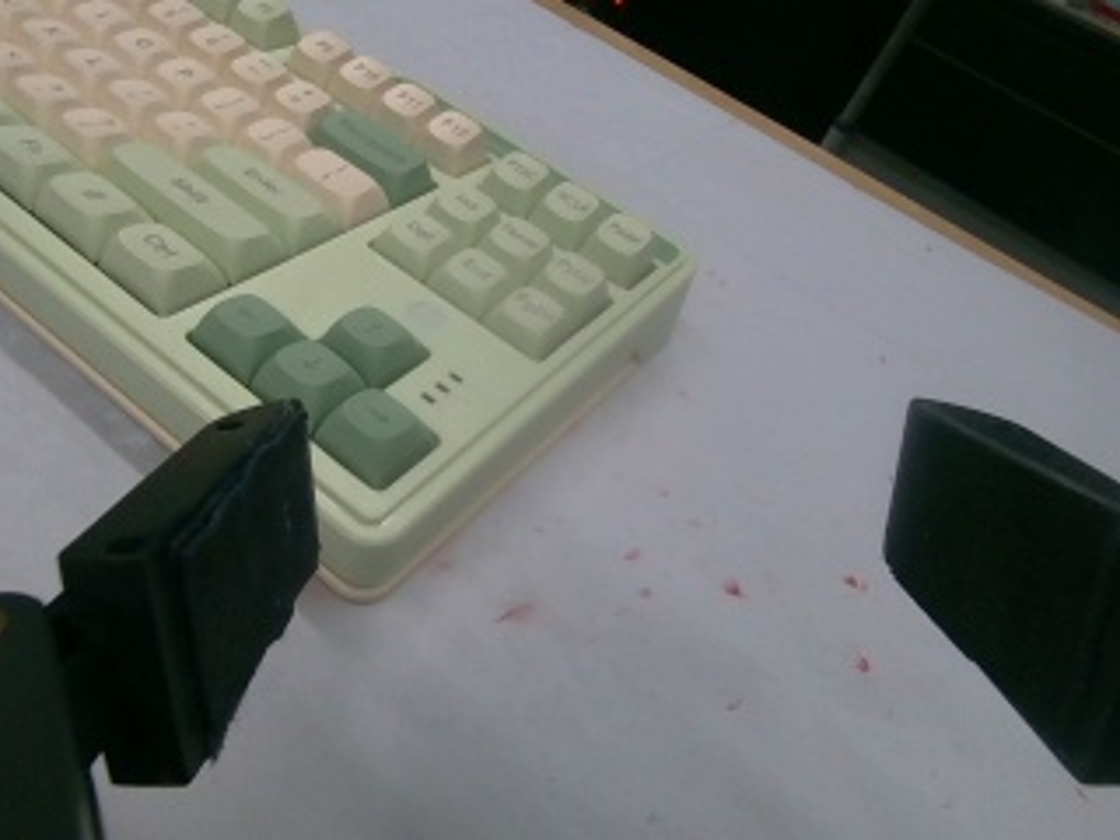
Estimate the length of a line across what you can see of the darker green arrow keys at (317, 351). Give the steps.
True size ≈ 5.5 cm
Edges: (248, 295), (436, 446)
Apparent size = sqrt((436 - 248)^2 + (446 - 295)^2) = 241 px
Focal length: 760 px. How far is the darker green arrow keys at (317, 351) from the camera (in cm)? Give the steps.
Distance = focal length * true size / apparent size = 760 * 5.5 / 241 = 17.3 cm
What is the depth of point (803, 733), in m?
0.17
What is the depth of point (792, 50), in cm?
160.7
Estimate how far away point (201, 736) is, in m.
0.07
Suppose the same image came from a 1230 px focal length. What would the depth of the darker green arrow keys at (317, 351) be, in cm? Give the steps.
Distance = focal length * true size / apparent size = 1230 * 5.5 / 241 = 28.1 cm
